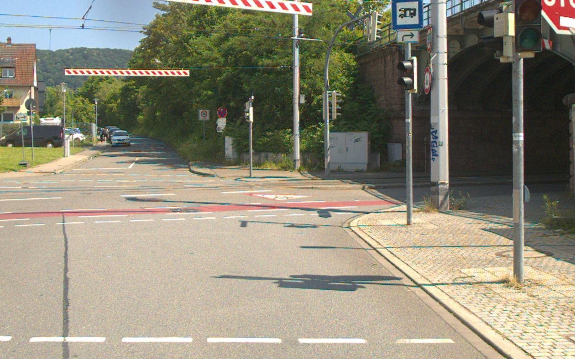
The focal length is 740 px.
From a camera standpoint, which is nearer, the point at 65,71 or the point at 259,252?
the point at 259,252

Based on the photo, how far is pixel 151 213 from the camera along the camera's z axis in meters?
15.6

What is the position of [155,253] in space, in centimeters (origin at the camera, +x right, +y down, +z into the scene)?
(-185, 98, 1036)

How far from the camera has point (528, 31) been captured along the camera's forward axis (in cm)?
774

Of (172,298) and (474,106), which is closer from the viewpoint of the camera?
(172,298)

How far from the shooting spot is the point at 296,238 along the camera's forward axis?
12.4 meters

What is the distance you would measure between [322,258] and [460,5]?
19428 millimetres

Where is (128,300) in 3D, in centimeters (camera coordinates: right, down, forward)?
(-154, 112, 711)

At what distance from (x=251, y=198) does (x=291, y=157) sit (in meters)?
16.5

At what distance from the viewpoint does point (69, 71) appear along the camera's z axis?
31.3 meters

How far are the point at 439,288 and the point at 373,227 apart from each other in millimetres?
5787

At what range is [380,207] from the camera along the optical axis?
18.4 m

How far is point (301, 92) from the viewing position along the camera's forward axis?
3769 centimetres

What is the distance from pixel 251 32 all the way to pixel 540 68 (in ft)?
46.5

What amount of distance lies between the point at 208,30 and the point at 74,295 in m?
35.8

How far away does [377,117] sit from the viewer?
37.2 meters

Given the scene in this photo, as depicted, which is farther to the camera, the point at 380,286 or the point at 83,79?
the point at 83,79

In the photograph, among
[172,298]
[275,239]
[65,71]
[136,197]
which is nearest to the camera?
[172,298]

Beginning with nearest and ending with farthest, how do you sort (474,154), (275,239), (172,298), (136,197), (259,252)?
1. (172,298)
2. (259,252)
3. (275,239)
4. (136,197)
5. (474,154)

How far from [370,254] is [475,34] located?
18632 millimetres

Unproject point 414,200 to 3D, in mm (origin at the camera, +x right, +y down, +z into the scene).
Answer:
(3474, 539, 20377)

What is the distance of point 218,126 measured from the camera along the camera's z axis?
41.4 m

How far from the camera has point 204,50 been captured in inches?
1575
